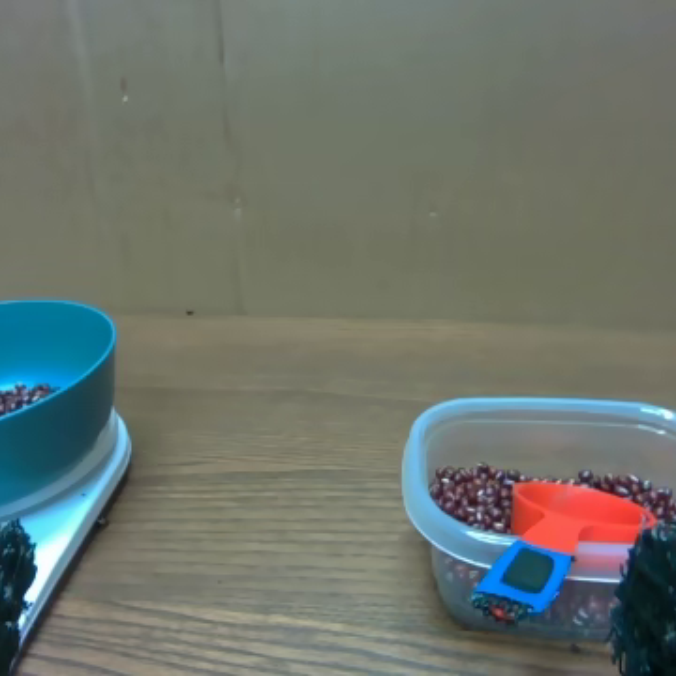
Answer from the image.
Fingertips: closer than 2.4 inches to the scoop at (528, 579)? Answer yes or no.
No.

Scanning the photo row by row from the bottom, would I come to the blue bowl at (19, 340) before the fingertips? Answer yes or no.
No.

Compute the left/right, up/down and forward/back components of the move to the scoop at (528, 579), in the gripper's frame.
Right 2.6 inches, then down 3.6 inches, then forward 3.2 inches.

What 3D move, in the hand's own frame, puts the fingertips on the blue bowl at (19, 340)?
Left 8.6 inches, then down 4.2 inches, then forward 12.1 inches.

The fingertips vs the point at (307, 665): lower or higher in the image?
Higher.

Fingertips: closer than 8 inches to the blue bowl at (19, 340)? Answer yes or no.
No.

